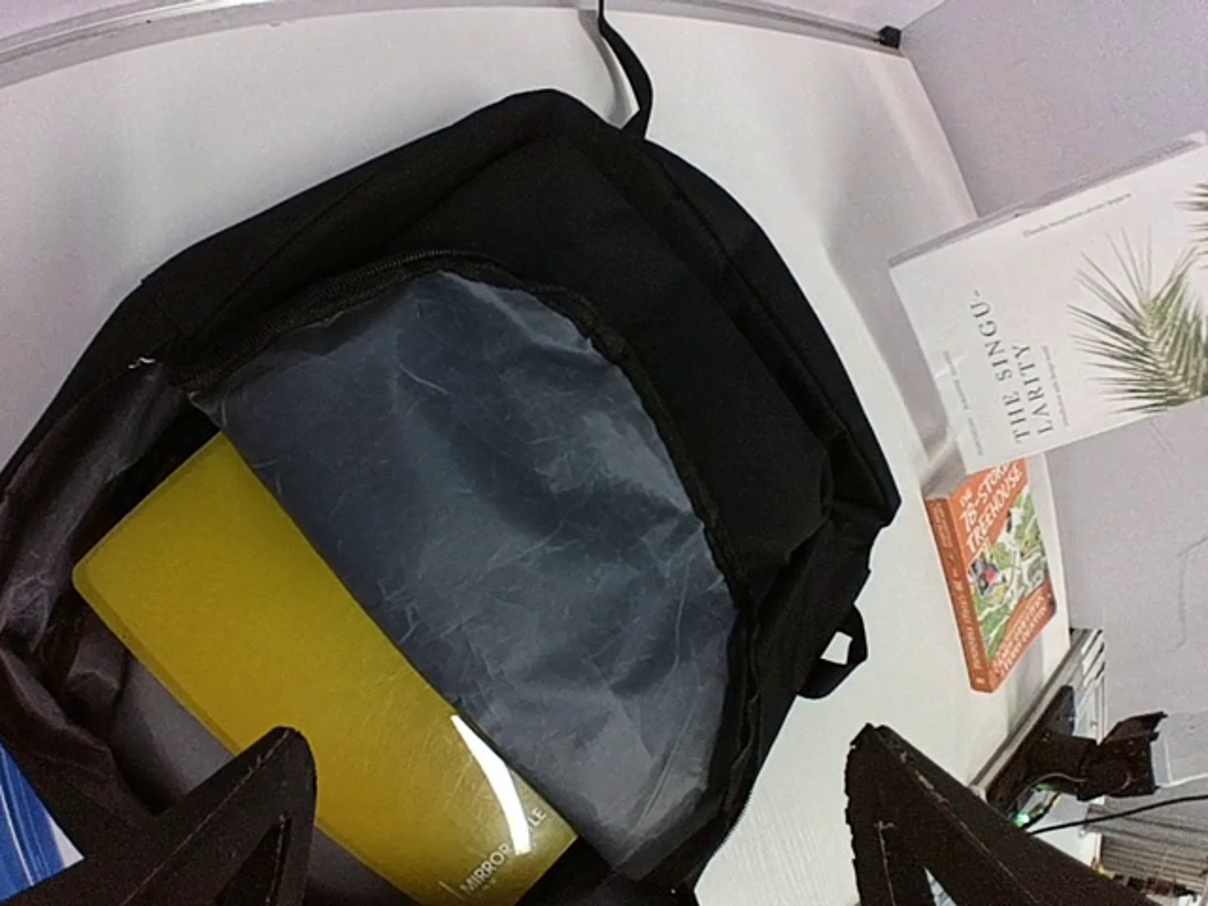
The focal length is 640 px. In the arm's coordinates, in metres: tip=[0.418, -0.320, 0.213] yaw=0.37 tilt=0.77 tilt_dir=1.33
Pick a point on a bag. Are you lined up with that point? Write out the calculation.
Bag: at (755, 378)
Spot straight below the gripper: (398, 643)
Error right in the picture ≈ 0.158 m
Error up in the picture ≈ 0.114 m
Picture right, in the arm's axes = (cos(yaw), sin(yaw)) = (cos(0.37), sin(0.37)) = (0.932, 0.362)
Picture up, in the arm's axes = (-sin(yaw), cos(yaw)) = (-0.362, 0.932)
Move = error right * picture right + error up * picture up = 0.158 * (0.932, 0.362) + 0.114 * (-0.362, 0.932) = (0.106, 0.163) m
Goal = tip + move = (0.418, -0.320) + (0.106, 0.163) = (0.524, -0.157) m
Distance to move = sqrt(0.106^2 + 0.163^2) = 0.194 m
Lined up (within 0.02 m)? 0.194 >= 0.02, so no
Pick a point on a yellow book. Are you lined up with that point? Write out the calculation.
Yellow book: at (284, 699)
Spot straight below the gripper: (398, 643)
Error right in the picture ≈ -0.042 m
Error up in the picture ≈ -0.027 m
Picture right, in the arm's axes = (cos(yaw), sin(yaw)) = (cos(0.37), sin(0.37)) = (0.932, 0.362)
Picture up, in the arm's axes = (-sin(yaw), cos(yaw)) = (-0.362, 0.932)
Move = error right * picture right + error up * picture up = -0.042 * (0.932, 0.362) + (-0.027) * (-0.362, 0.932) = (-0.029, -0.040) m
Goal = tip + move = (0.418, -0.320) + (-0.029, -0.040) = (0.389, -0.360) m
Distance to move = sqrt((-0.029)^2 + (-0.040)^2) = 0.049 m
Lined up (within 0.02 m)? 0.049 >= 0.02, so no
